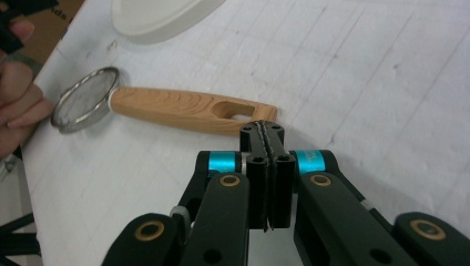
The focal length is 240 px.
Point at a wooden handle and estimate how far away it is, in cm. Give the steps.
Position in the image: (201, 112)
Endpoints: (190, 128), (195, 92)
Apparent span = √((195 − 190)² + (128 − 92)²) = 36 px
Real span ≈ 2.1 cm
Depth = focal length × real span ÷ apparent span = 240 × 2.1 ÷ 36 = 14.0 cm
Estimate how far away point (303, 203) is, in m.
0.066
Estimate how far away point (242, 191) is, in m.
0.062
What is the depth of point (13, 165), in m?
2.061
